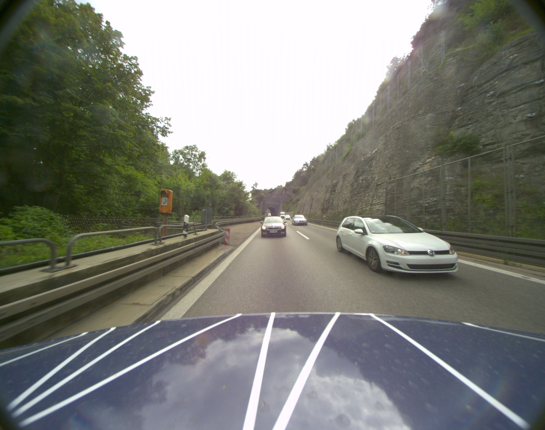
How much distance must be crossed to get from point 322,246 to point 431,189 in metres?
8.01

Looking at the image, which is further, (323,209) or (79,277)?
(323,209)

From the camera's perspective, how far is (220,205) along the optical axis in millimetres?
34956

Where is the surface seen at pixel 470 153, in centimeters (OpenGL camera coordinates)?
(1126, 362, -1095)

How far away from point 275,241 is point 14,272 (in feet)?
31.9

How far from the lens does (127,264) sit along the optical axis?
10.9 feet

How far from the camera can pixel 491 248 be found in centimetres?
599

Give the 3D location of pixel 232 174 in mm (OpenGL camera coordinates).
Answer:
(-13741, 14490, -64708)

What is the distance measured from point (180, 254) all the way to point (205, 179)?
24.2 metres

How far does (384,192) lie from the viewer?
14.6 metres

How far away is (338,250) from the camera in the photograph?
747 cm

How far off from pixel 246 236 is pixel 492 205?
1434cm

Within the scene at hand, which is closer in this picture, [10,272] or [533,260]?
[10,272]

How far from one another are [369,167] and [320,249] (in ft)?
45.4

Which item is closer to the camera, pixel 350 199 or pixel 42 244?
pixel 42 244

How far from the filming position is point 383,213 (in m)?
14.0

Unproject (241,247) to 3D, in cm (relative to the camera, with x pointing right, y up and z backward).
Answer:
(-168, -158, -1005)

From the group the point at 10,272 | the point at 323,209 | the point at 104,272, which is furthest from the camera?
the point at 323,209

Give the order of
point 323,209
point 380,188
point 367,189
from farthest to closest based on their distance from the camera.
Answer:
point 323,209 → point 367,189 → point 380,188

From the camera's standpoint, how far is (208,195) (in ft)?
94.8

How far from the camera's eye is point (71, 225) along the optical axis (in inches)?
282

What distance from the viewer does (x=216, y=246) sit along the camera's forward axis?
26.9ft

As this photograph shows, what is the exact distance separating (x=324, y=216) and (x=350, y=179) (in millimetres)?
5730
